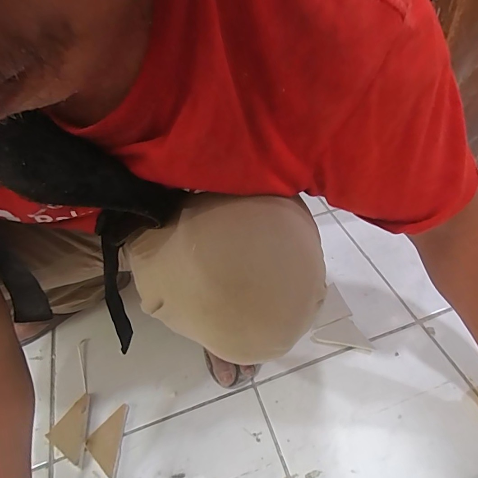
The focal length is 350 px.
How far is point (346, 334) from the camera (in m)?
0.579
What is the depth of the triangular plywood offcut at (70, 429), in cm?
49.8
